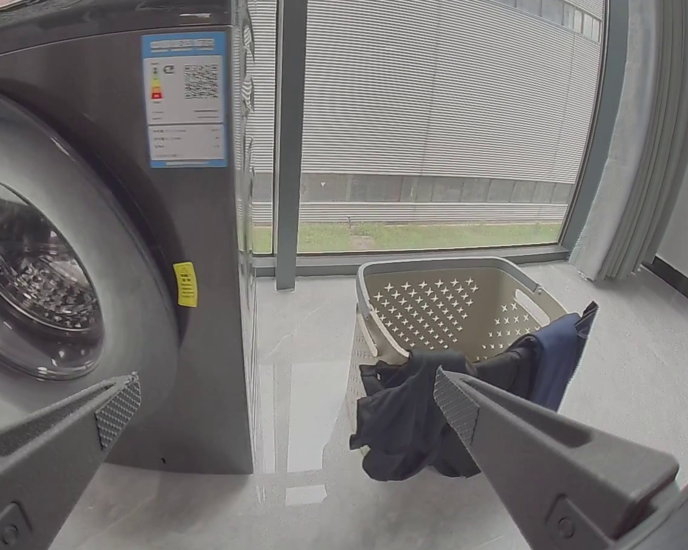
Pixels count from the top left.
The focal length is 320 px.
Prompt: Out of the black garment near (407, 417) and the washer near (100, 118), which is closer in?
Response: The washer.

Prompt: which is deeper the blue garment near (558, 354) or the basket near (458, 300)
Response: The basket.

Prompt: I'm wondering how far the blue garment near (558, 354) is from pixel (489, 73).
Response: 103.0 cm.

